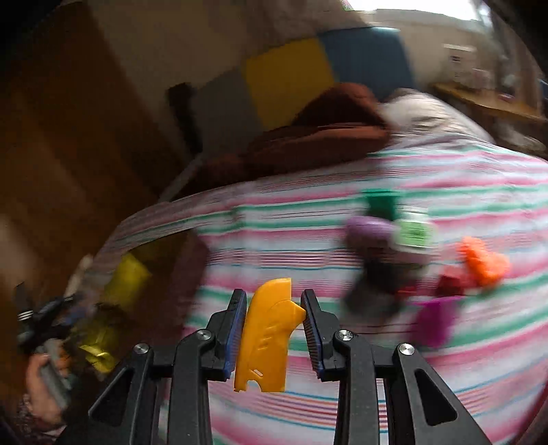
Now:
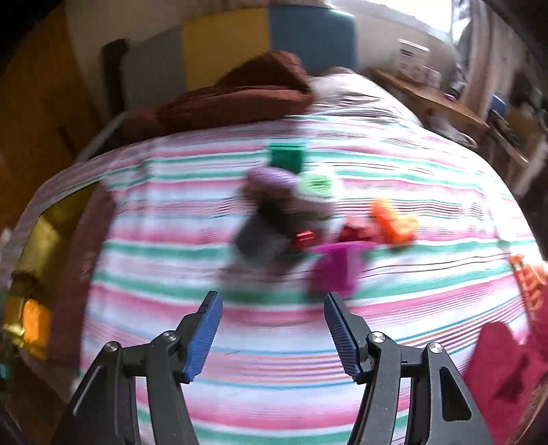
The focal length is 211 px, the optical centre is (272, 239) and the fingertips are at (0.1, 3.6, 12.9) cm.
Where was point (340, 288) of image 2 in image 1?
[433, 340]
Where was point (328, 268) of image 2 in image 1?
[425, 321]
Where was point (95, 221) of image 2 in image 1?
[190, 266]
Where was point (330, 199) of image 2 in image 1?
[427, 250]
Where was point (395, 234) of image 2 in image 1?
[485, 276]
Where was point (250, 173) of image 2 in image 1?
[350, 224]
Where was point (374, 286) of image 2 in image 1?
[464, 333]
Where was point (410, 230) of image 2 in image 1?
[499, 271]
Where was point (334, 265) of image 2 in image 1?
[430, 317]
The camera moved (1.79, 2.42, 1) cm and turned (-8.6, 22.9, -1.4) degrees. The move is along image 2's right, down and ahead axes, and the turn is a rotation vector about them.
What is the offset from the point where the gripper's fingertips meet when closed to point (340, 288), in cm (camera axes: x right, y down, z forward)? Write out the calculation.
Match in image 1: (433, 340)
Lens distortion: too large to triangulate
Estimated depth ≈ 17.1 cm
Right of the camera ≈ 5.8 cm
Down from the camera ≈ 4.2 cm
From the fingertips = (right, down, depth) - fingertips = (5.8, 4.2, 17.1) - (0.1, 3.6, 12.9) = (5.7, 0.6, 4.2) cm
Is that point where the fingertips would close? no
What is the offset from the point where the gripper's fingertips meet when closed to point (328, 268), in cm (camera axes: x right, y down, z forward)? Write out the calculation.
Match in image 1: (425, 321)
Lens distortion: too large to triangulate
Estimated depth ≈ 17.8 cm
Right of the camera = (x - centre x) × depth / focal length = (328 - 272) × 17.8 / 211 = 4.7 cm
Down from the camera = (y - centre y) × depth / focal length = (268 - 239) × 17.8 / 211 = 2.4 cm
From the fingertips = (right, down, depth) - fingertips = (4.7, 2.4, 17.8) - (0.1, 3.6, 12.9) = (4.6, -1.2, 4.9) cm
Is that point where the fingertips would close? no
